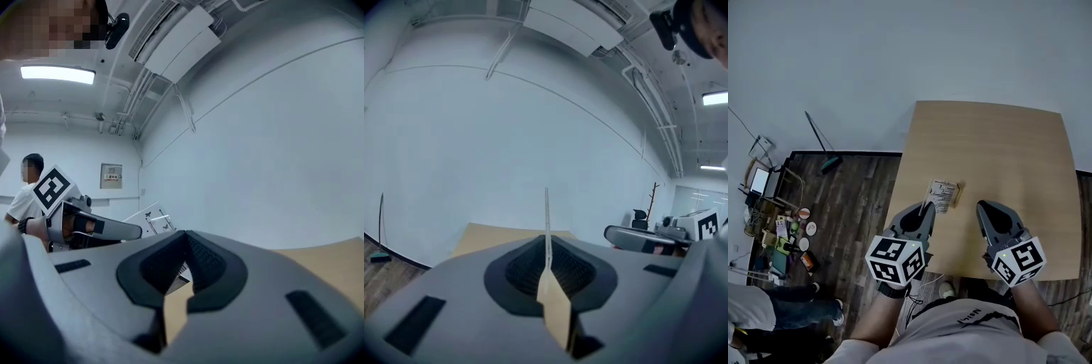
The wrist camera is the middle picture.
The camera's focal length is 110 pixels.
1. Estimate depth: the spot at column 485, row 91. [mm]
645 mm.
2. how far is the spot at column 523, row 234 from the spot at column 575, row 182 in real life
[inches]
27.0 in.
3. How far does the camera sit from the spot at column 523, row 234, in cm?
83.1 cm.
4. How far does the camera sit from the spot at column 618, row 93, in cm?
120.5 cm.
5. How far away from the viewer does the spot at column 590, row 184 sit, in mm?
1134 mm.
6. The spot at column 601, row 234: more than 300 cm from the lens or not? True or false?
False.
